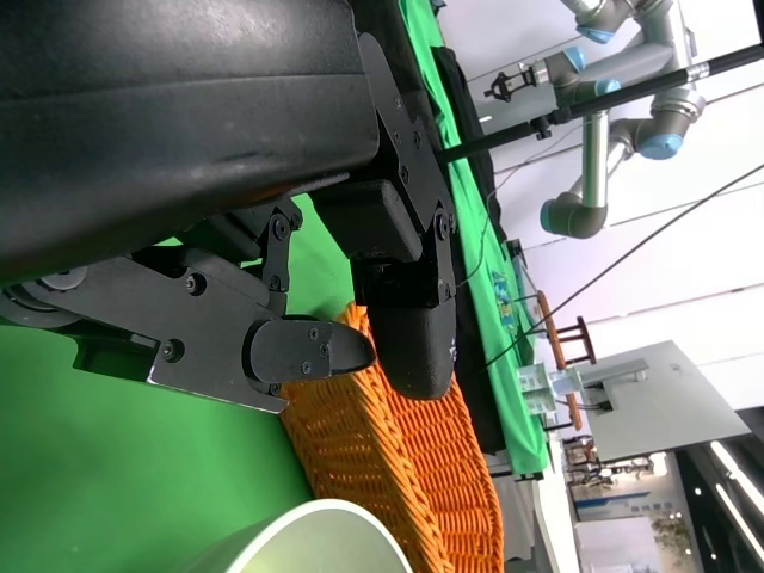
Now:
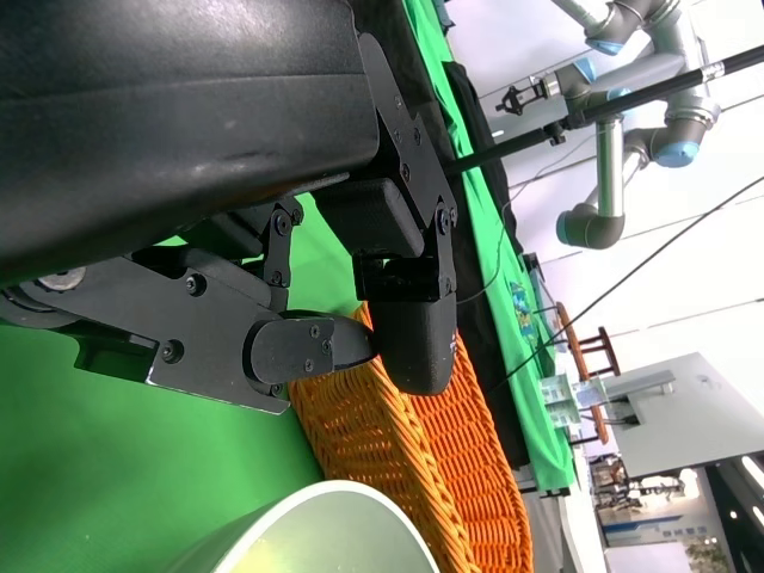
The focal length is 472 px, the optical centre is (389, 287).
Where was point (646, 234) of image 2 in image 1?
[630, 223]
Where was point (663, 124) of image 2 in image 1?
[648, 116]
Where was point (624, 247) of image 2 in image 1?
[607, 235]
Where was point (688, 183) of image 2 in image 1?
[671, 174]
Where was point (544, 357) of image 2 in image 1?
[524, 346]
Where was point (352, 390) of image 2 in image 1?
[334, 396]
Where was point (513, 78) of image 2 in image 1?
[503, 62]
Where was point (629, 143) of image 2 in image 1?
[615, 134]
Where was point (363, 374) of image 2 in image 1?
[344, 382]
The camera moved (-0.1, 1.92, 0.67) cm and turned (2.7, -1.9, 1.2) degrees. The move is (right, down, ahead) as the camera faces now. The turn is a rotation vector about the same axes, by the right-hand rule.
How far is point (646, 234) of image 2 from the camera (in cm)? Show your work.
In image 1: (630, 223)
Lens distortion: small
With the camera's turn undone = (630, 223) rotated by (-2.7, 1.9, -1.2) degrees = (647, 239)
Shift in y = 239 - 234 = 5 px, too small to triangulate
Depth ≈ 172.6 cm
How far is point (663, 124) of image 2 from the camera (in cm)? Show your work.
In image 1: (648, 116)
Lens distortion: small
With the camera's turn undone = (648, 116) rotated by (-2.7, 1.9, -1.2) degrees = (661, 132)
Shift in y = 132 - 124 = 8 px, too small to triangulate
Depth ≈ 149.9 cm
